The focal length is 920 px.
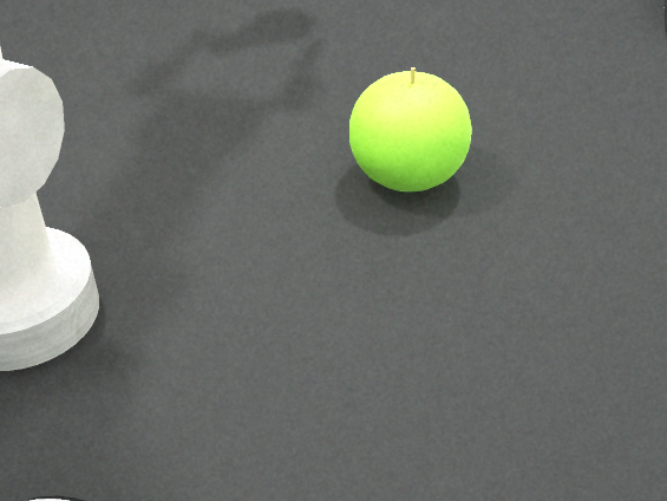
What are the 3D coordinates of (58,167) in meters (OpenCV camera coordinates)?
(-0.185, -0.056, 0.625)

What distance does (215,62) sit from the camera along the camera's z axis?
72.8 cm

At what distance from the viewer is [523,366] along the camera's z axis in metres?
0.487

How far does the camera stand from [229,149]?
639mm

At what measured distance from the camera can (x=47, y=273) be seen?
0.489 m

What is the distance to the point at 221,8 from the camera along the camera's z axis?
79.5cm

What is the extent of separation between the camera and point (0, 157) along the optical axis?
41.5 cm

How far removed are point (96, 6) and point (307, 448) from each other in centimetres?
50.3

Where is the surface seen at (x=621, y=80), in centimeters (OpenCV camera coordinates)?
(22.1, -13.0, 70.1)

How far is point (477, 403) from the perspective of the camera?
1.540 feet

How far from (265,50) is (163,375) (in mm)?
342

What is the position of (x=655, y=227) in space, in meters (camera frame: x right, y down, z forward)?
(0.201, -0.014, 0.571)

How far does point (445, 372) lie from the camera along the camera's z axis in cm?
48.5

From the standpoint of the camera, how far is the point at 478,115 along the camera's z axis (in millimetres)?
668
